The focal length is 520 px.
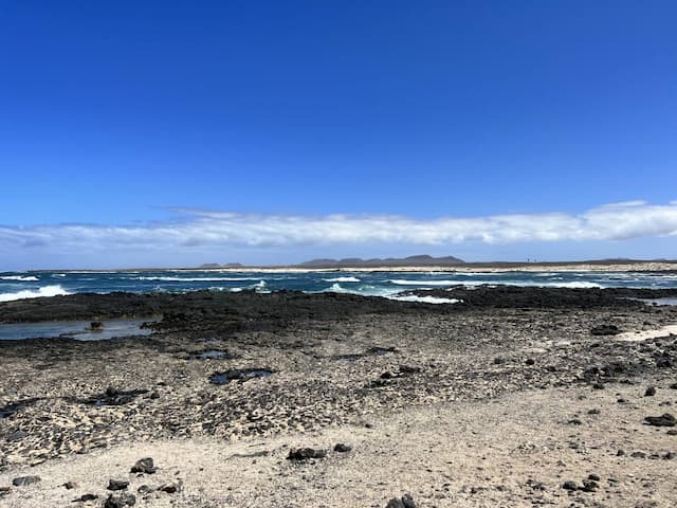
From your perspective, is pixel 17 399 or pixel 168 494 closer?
pixel 168 494

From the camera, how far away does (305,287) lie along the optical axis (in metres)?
57.9

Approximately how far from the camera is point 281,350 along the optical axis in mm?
17094

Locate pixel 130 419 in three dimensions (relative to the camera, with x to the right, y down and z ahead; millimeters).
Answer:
(-3892, 3100, 9648)

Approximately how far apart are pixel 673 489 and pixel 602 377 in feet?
21.4

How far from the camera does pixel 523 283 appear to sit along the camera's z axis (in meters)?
61.6

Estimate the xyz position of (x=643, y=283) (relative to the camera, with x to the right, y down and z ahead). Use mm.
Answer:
(33718, 3214, 56938)

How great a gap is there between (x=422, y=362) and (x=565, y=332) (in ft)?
27.6

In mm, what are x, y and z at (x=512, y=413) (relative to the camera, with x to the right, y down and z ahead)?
(3086, 2824, 9141)

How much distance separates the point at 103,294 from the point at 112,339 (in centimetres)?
2069

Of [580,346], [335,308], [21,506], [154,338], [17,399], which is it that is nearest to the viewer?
[21,506]

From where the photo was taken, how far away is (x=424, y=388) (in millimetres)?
11211

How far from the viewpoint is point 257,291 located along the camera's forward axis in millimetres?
44844

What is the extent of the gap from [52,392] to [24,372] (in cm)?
288

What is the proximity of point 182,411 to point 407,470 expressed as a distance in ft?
17.3

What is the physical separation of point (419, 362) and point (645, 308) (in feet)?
69.4

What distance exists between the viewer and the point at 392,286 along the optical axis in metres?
58.4

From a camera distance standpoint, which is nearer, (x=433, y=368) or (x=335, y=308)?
(x=433, y=368)

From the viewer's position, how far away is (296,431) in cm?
864

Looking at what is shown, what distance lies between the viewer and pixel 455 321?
2441cm

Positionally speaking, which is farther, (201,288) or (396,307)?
(201,288)

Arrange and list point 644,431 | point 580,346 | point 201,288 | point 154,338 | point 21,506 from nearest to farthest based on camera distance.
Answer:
point 21,506
point 644,431
point 580,346
point 154,338
point 201,288

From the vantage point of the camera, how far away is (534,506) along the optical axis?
539 cm
